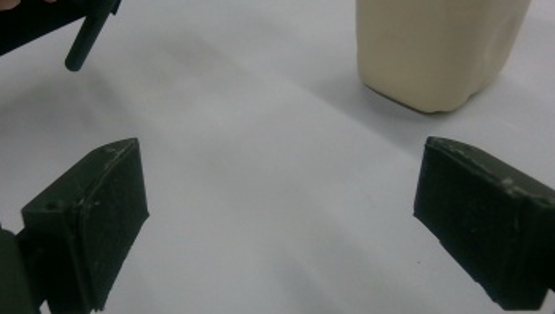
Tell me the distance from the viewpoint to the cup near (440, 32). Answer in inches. 7.7
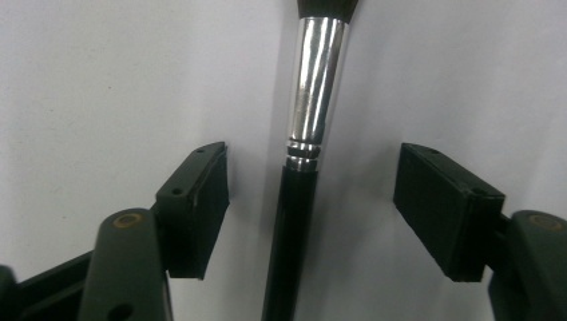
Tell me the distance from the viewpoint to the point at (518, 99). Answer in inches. 3.9
